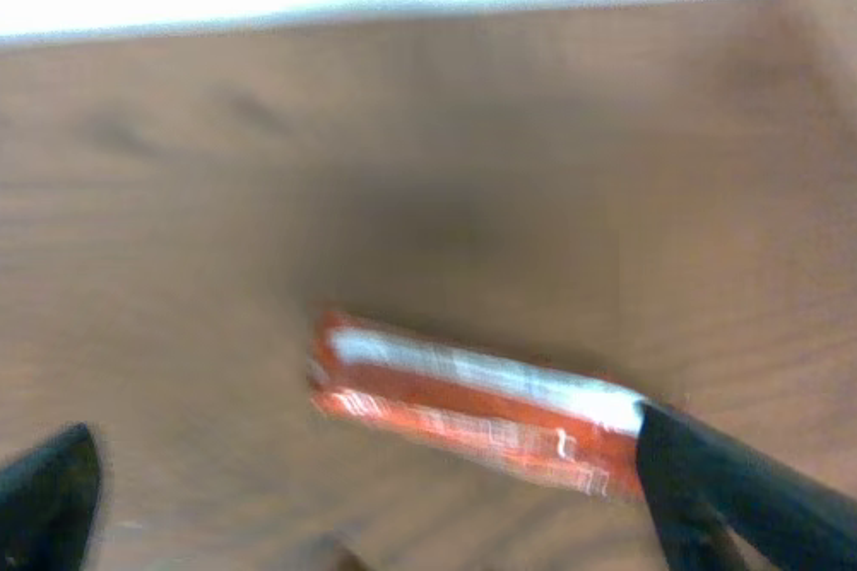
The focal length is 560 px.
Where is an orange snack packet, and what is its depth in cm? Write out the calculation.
Location: (544, 423)
Endpoints: (466, 455), (493, 355)
Apparent size = sqrt((493 - 466)^2 + (455 - 355)^2) = 104 px
Actual size: about 4.7 cm
Depth = focal length * actual size / apparent size = 560 * 4.7 / 104 = 25.3 cm
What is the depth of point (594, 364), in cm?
27.3
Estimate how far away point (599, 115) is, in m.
0.331
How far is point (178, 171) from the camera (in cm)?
29.6
